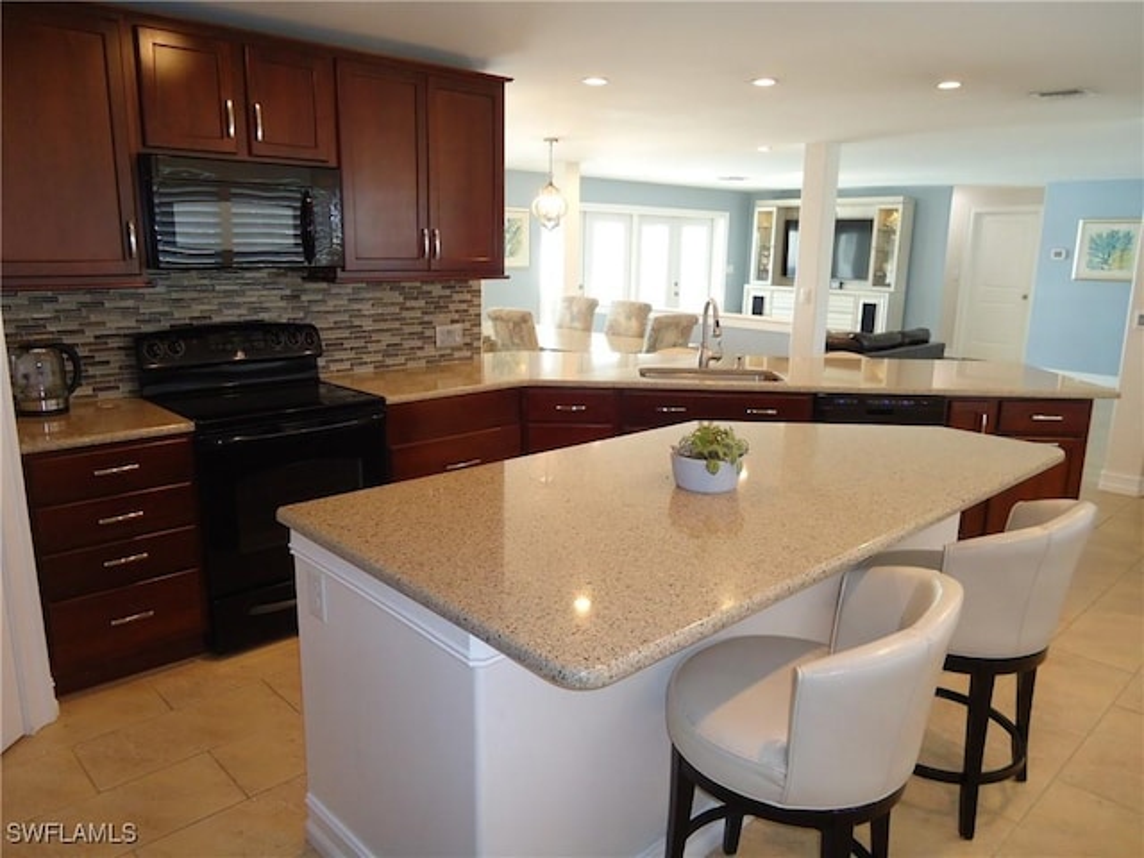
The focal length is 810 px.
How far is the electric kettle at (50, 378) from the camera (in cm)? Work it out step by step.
Endpoints: (44, 340), (44, 416)
Physical size ≈ 25.2 cm
Size in the image = 416 - 340 = 76 px
Depth = focal length · physical size / size in the image = 810 · 25.2 / 76 = 268.6 cm
